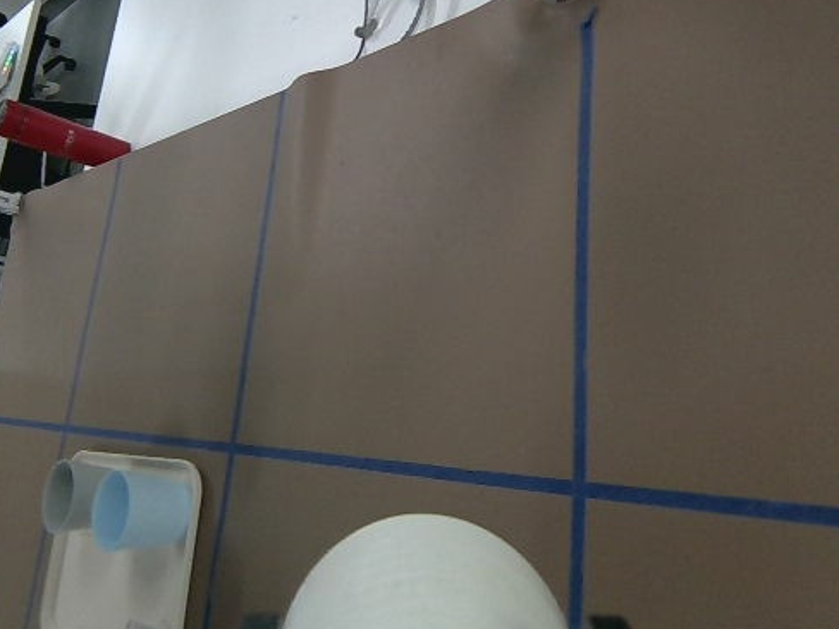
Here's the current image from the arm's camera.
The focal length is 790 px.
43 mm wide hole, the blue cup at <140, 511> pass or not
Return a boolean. False
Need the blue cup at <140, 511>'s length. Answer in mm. 99 mm.
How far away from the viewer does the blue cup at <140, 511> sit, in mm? 764 mm.
